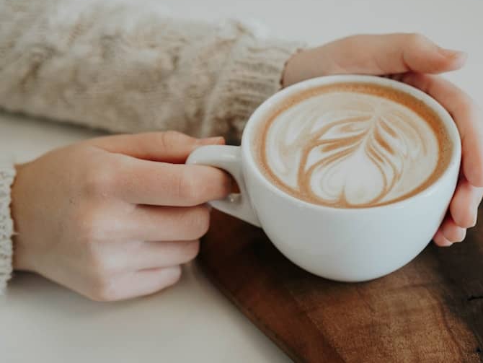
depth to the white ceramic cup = 41 centimetres
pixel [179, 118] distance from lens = 56 centimetres
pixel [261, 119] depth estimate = 46 centimetres
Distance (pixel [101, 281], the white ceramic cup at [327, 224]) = 13 centimetres
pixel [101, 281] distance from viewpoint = 45 centimetres
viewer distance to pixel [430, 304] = 44 centimetres
